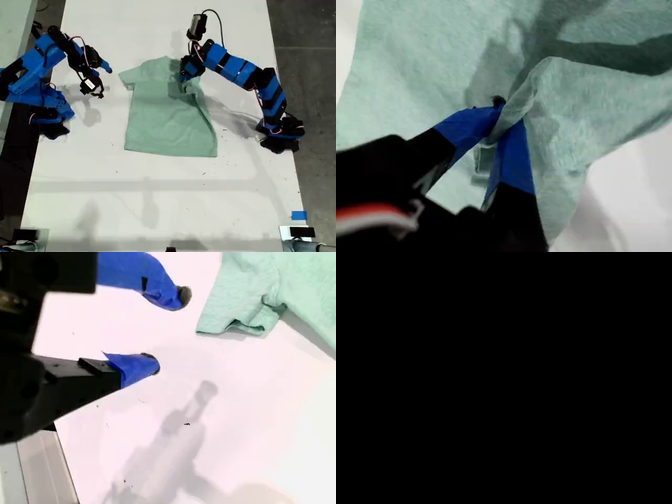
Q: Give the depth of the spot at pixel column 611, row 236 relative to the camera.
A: 7.4 inches
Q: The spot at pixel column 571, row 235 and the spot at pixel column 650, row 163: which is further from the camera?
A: The spot at pixel column 571, row 235
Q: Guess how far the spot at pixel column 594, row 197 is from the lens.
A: 7.3 inches
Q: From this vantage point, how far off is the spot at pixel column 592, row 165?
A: 7.0 inches
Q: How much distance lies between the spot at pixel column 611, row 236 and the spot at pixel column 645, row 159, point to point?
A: 2.5 inches
